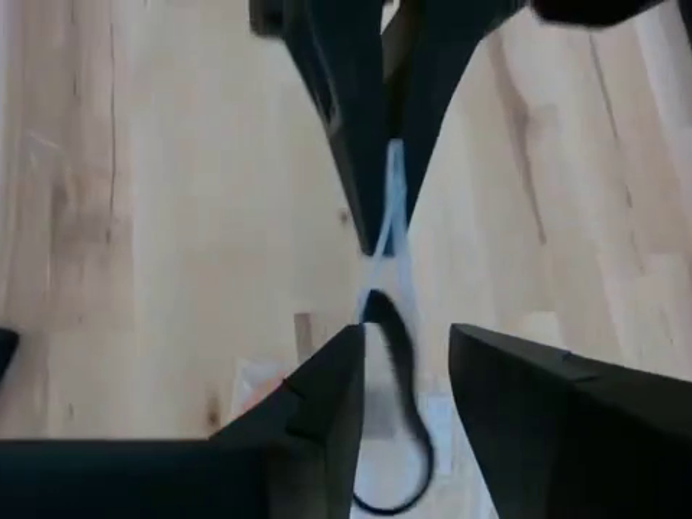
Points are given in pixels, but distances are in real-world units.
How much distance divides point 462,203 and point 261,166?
5.34 inches

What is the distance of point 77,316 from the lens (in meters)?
0.260

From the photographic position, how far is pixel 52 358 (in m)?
0.254

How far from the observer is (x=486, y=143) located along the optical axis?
0.331 metres

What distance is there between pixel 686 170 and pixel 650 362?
6.30 inches

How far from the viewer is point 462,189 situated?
0.319 metres

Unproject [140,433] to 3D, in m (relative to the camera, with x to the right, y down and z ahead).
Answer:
(-0.110, 0.093, 0.252)

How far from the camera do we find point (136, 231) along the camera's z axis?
0.276 meters

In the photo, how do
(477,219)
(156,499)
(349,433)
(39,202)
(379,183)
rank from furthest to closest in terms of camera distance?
(477,219) → (39,202) → (379,183) → (349,433) → (156,499)

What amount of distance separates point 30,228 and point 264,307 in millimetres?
138

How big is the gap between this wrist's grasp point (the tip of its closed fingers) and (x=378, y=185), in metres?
0.040

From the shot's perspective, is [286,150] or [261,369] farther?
[286,150]

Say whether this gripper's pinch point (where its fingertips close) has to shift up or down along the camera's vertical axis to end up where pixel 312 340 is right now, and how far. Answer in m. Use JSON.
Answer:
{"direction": "down", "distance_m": 0.029}

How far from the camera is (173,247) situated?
278 mm

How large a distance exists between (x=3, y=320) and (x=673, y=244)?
1.446 ft

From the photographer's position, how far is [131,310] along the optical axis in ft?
0.872

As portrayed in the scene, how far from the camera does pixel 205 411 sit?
0.260 metres

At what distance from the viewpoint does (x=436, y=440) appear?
10.92 inches

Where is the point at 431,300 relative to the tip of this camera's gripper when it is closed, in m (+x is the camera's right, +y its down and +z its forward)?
(0.041, 0.007, 0.188)

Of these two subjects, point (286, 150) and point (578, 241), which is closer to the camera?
point (286, 150)

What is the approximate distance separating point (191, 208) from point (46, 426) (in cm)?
13.9

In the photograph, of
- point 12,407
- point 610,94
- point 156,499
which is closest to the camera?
point 156,499

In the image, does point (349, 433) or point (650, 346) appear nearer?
point (349, 433)

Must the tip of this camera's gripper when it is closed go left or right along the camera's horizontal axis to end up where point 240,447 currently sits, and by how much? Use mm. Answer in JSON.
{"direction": "left", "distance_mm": 22}

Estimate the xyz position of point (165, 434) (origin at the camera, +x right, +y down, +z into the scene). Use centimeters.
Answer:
(-9.8, 9.5, 25.4)

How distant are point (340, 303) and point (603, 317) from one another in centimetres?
18.4

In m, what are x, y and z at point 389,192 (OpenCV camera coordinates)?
(0.011, -0.017, 0.120)
